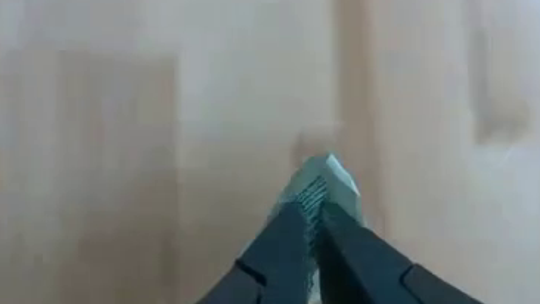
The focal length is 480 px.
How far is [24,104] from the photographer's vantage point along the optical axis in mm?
112

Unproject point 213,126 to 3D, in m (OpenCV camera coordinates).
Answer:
(-0.014, -0.007, 0.121)

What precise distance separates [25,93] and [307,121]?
69 mm

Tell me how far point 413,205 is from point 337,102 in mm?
35

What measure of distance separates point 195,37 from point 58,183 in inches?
1.91

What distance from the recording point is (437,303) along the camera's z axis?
0.063m

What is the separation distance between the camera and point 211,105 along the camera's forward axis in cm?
12.2

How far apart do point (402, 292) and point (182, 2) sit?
0.091 m

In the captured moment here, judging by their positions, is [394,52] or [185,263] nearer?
[185,263]

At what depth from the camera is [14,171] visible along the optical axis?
0.358ft

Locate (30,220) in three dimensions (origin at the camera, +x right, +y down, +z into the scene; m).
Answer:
(-0.054, 0.015, 0.109)

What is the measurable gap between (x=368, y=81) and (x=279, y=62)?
0.026m

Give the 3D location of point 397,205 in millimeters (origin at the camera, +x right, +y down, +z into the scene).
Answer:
(35, 15, 130)

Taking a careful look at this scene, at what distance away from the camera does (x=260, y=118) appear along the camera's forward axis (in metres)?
0.124

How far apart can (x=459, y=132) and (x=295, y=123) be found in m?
0.049

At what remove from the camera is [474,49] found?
14.2 cm

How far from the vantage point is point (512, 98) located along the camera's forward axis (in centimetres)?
14.3

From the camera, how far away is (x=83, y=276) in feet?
0.361

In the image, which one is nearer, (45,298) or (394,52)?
(45,298)

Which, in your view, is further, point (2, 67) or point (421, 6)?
point (421, 6)

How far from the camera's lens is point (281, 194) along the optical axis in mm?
111
